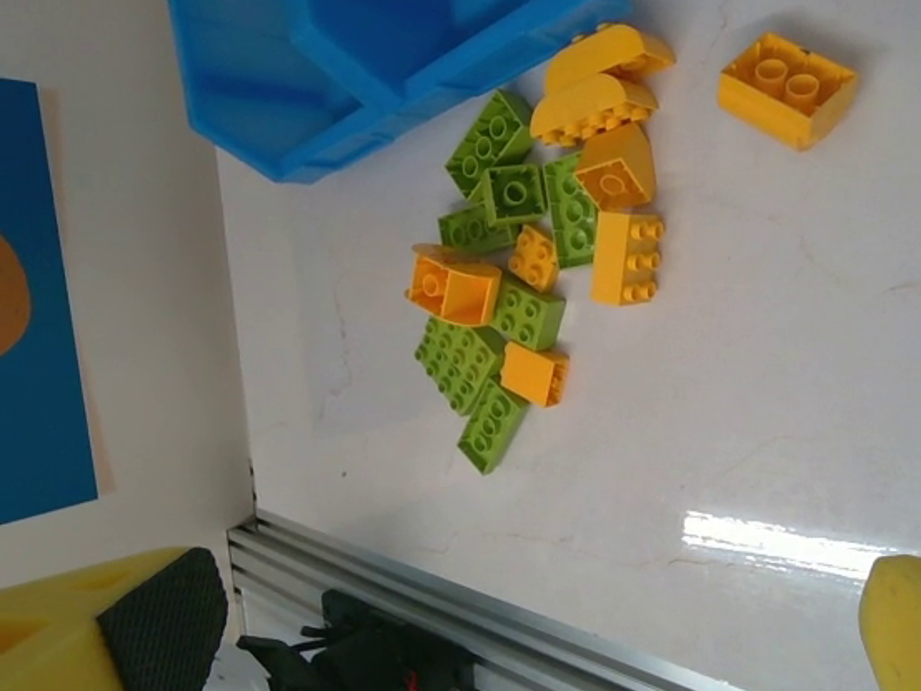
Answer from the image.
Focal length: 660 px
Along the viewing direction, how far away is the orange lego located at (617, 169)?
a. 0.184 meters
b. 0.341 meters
b. 0.341 meters
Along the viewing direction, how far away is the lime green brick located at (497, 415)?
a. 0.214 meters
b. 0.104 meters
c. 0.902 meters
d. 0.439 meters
d. 0.439 meters
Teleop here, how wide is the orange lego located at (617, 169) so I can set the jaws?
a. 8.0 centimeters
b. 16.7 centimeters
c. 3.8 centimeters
c. 3.8 centimeters
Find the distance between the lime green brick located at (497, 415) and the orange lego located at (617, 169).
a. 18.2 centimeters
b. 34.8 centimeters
a. 18.2 centimeters
